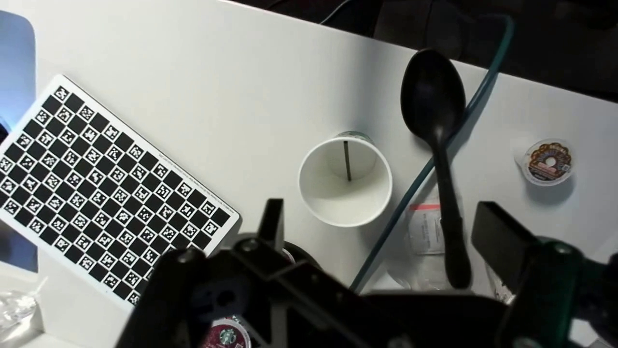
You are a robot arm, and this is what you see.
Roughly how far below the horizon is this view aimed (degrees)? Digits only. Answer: 70
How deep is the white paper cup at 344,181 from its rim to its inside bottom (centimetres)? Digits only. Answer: 10.3
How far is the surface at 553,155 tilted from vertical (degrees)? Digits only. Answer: 88
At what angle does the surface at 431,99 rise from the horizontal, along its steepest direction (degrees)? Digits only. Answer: 14
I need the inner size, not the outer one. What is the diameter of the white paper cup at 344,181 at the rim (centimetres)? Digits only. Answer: 8.0
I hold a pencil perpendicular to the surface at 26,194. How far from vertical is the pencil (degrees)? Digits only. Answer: 18
